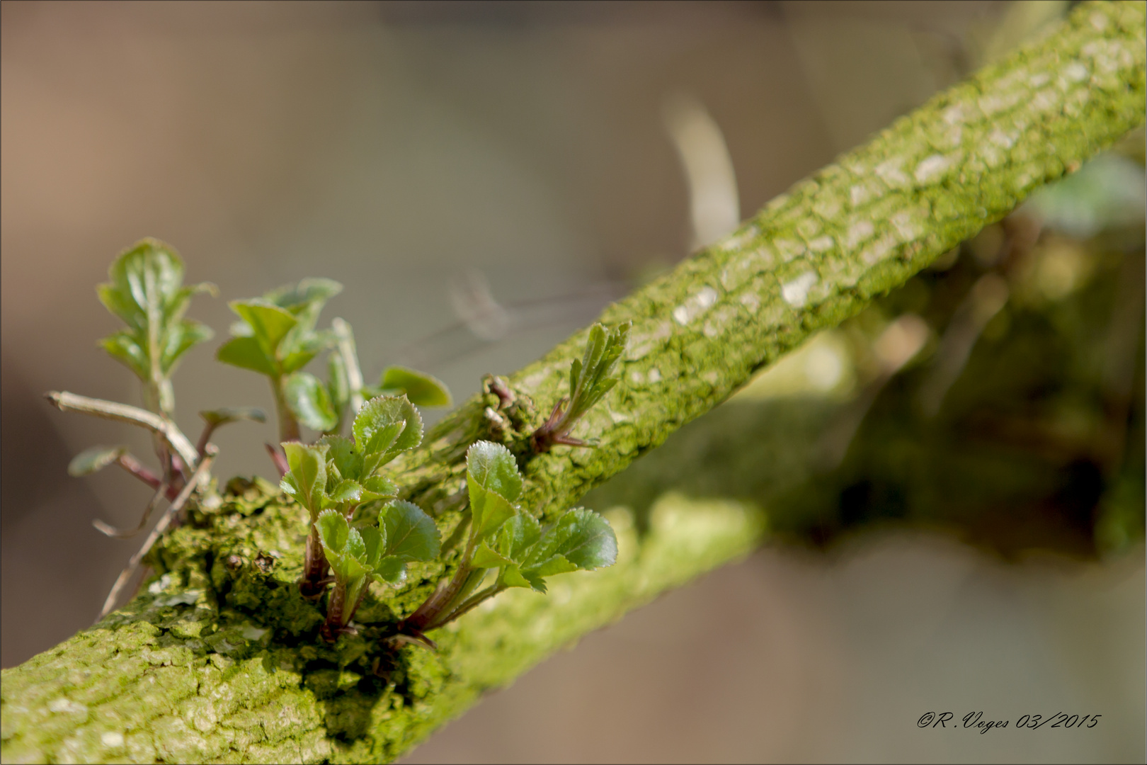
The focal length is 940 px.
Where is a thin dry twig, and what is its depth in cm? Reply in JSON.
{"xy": [129, 418], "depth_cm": 16.8}
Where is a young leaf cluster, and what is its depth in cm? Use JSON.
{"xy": [347, 490], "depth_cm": 13.8}
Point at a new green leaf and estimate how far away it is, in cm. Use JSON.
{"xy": [151, 316], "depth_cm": 17.8}
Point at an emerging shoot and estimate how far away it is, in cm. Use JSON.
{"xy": [510, 542], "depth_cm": 14.2}
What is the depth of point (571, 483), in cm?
16.4
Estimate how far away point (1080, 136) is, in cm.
19.6
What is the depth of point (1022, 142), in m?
0.191
